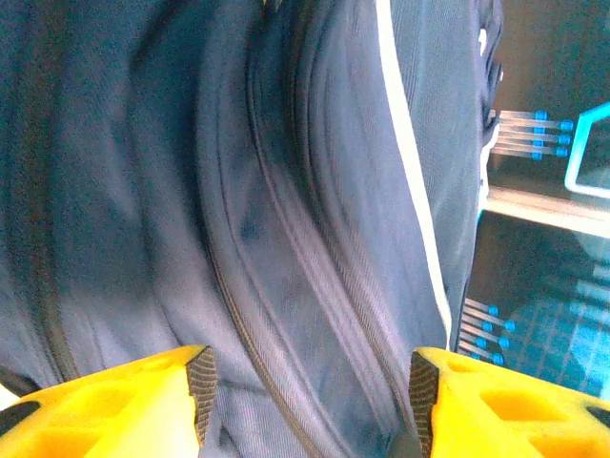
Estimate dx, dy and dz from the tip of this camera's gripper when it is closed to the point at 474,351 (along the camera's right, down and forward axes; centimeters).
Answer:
(35.5, 22.5, 68.3)

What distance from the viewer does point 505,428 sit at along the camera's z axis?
56mm

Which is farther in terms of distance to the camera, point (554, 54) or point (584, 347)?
point (584, 347)

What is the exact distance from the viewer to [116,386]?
0.231 feet

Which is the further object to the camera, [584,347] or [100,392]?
[584,347]

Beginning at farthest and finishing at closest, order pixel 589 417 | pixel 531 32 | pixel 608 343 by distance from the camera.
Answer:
pixel 608 343, pixel 531 32, pixel 589 417

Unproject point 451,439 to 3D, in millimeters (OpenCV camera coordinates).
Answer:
(28, 40, 69)

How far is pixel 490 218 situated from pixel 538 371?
1.119 ft

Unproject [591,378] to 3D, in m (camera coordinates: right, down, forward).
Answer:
(0.527, 0.275, 0.675)

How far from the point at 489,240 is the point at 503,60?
0.43 metres

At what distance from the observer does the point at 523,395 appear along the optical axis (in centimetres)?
6.9

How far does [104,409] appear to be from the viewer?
2.73 inches

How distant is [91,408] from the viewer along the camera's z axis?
6.7 cm

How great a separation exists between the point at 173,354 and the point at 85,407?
2.1 cm

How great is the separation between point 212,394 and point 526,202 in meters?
0.91

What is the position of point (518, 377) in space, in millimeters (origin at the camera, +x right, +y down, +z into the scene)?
(42, 29, 71)

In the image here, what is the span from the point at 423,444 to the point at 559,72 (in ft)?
2.02

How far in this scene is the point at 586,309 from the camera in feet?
2.36

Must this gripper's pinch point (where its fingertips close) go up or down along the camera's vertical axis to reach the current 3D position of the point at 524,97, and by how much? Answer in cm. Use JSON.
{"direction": "up", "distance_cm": 24.5}

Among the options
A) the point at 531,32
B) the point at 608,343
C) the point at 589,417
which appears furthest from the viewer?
the point at 608,343

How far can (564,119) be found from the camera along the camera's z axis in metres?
0.59

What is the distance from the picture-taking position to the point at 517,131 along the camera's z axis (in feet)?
2.18

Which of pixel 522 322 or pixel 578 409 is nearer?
pixel 578 409

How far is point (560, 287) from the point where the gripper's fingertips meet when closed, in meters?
0.85

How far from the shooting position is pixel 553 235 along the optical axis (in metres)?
0.80

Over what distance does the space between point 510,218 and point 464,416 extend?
0.91 metres

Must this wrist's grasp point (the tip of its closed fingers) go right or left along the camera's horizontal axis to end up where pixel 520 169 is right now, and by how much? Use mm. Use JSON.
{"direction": "right", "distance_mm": 442}
